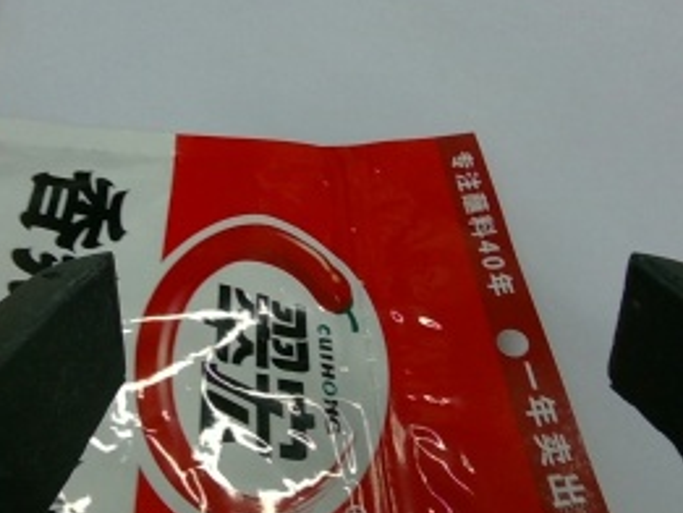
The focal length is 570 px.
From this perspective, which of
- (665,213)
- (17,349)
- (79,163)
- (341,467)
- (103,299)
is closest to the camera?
(17,349)

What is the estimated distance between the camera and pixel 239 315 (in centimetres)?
14.9

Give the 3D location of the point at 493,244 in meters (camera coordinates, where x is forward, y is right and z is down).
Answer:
(0.170, 0.045, -0.004)

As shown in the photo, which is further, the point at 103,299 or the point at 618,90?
the point at 618,90

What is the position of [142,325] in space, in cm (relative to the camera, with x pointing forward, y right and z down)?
(14.2, -5.0, 1.8)

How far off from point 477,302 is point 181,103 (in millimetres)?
118

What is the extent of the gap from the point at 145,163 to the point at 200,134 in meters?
0.02

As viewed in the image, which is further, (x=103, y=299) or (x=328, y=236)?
(x=328, y=236)

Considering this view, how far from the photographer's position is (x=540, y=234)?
7.55 inches

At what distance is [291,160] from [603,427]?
0.12 meters

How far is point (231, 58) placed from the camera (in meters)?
0.21

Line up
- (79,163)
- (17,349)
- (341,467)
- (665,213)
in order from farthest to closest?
(665,213) > (79,163) > (341,467) > (17,349)

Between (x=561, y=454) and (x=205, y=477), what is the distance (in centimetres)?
8.1

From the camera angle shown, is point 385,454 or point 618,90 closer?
point 385,454

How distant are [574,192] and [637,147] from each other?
0.04 meters

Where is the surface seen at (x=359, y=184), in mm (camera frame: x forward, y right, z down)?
(183, 6, -23)

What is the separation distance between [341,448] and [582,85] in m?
0.19

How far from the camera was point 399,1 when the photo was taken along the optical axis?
0.25 m

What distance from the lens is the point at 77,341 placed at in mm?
78

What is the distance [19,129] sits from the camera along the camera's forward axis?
0.549 feet

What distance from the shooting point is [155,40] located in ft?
0.68

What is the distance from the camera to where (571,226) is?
7.72 inches

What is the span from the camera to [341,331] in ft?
0.50
